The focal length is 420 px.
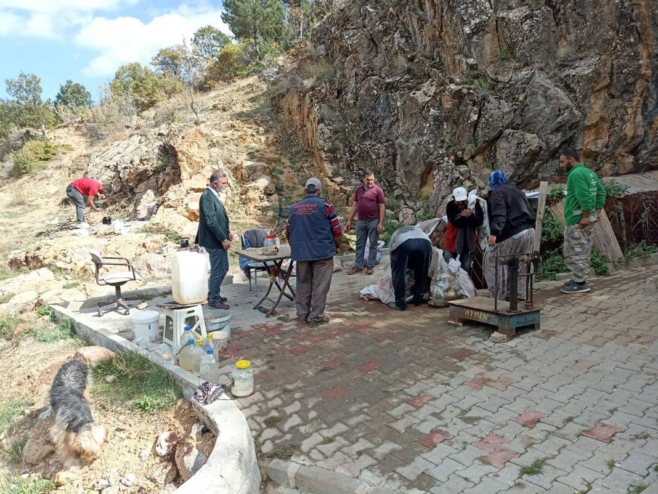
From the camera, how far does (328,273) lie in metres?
5.08

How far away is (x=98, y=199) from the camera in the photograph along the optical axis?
14.6 meters

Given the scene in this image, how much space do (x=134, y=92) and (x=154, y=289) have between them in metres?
20.5

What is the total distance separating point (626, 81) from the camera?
9.26 m

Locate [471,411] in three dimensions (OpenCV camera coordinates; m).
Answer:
(1.05, 1.21, 3.08)

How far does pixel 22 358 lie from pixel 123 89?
25.4 m

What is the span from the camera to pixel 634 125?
30.6 feet

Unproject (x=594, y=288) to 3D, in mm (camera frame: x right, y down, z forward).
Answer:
(3719, 582, 5840)

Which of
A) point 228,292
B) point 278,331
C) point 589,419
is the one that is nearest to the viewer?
point 589,419

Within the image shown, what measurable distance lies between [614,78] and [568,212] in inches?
234

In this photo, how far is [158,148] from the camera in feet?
46.7

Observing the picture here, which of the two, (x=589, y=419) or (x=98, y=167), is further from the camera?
(x=98, y=167)

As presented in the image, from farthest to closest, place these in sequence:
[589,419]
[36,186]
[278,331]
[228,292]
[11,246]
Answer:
1. [36,186]
2. [11,246]
3. [228,292]
4. [278,331]
5. [589,419]

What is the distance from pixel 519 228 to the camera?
509 cm

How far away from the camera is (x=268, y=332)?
4953 mm

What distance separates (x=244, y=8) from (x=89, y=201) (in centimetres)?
1939

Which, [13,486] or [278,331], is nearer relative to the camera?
[13,486]

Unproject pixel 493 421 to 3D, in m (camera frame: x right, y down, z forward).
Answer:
(1.15, 1.22, 2.91)

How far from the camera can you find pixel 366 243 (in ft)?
25.6

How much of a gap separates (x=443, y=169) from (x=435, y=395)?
27.1ft

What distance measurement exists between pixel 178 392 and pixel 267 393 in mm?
739

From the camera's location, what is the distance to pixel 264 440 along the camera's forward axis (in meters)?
2.91

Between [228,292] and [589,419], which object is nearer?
[589,419]
